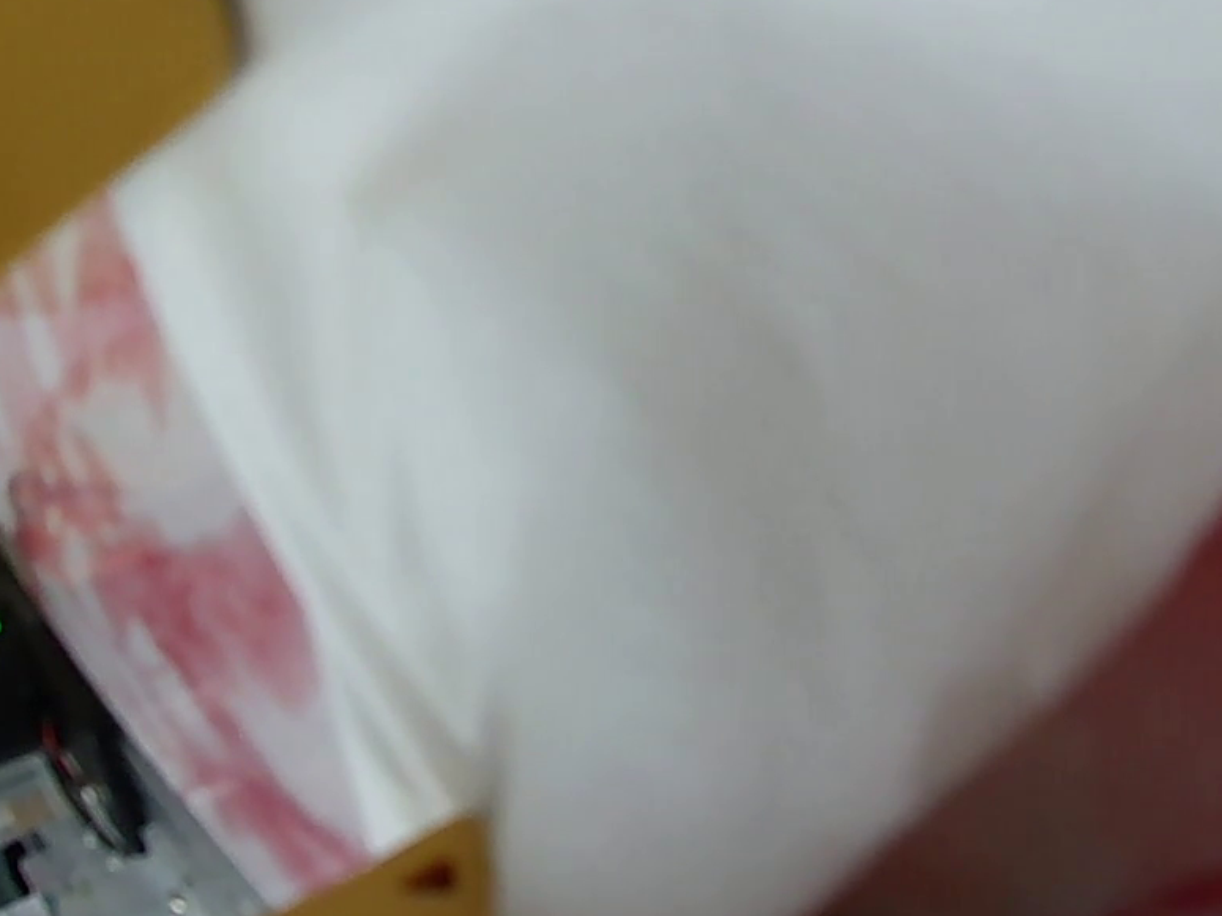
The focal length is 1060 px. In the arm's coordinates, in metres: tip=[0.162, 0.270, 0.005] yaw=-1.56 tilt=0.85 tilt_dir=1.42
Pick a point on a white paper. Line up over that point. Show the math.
White paper: at (845, 100)
Where the gripper would land: (623, 838)
Offset right in the image ≈ 0.019 m
Offset up in the image ≈ 0.072 m
Image right, in the arm's axes = (cos(yaw), sin(yaw)) = (cos(-1.56), sin(-1.56)) = (0.011, -1.000)
Image up, in the arm's axes = (-sin(yaw), cos(yaw)) = (1.000, 0.011)
Move = offset right · image right + offset up · image up = 0.019 · (0.011, -1.000) + 0.072 · (1.000, 0.011) = (0.072, -0.018) m
Target = tip + move = (0.162, 0.270) + (0.072, -0.018) = (0.234, 0.252) m
Length of the move = √(0.072² + (-0.018)²) = 0.074 m
Lined up to begin with (within 0.02 m)? 0.074 ≥ 0.02, so no
